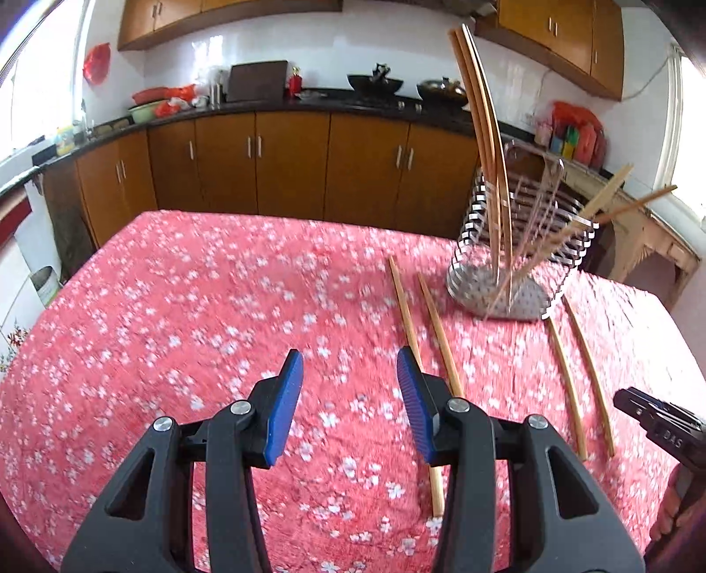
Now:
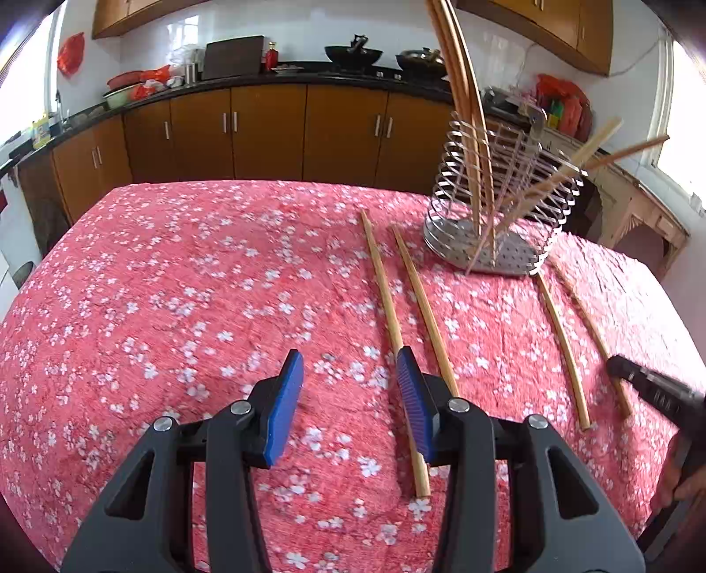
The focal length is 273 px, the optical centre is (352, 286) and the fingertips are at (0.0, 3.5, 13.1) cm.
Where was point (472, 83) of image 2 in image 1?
[497, 142]
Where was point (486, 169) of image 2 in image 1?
[508, 231]
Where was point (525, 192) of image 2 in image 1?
[542, 244]
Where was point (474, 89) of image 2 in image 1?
[499, 149]
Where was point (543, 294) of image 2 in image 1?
[553, 337]
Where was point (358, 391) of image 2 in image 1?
[387, 427]
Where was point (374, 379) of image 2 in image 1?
[401, 417]
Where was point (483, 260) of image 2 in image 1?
[500, 307]
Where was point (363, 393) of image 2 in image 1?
[391, 429]
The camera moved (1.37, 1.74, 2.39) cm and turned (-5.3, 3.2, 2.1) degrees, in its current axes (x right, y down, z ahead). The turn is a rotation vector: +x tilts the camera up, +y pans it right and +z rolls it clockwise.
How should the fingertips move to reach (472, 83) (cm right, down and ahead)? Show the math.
Same point in image 1: (497, 142)
Lens distortion: too large to triangulate
Estimated depth: about 13.7 cm
Right of the camera: about 8.4 cm
Down from the camera: about -14.2 cm
Offset = (right, down, depth) - fingertips = (8.4, -14.2, 13.7) - (0.0, 3.5, 13.1) = (8.4, -17.7, 0.6) cm
Is that point where the fingertips would close? no
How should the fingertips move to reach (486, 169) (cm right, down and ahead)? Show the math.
Same point in image 1: (508, 231)
Lens distortion: too large to triangulate
Estimated depth: about 18.0 cm
Right of the camera: about 10.4 cm
Down from the camera: about -9.2 cm
Offset = (right, down, depth) - fingertips = (10.4, -9.2, 18.0) - (0.0, 3.5, 13.1) = (10.4, -12.7, 4.9) cm
Is that point where the fingertips would close? no
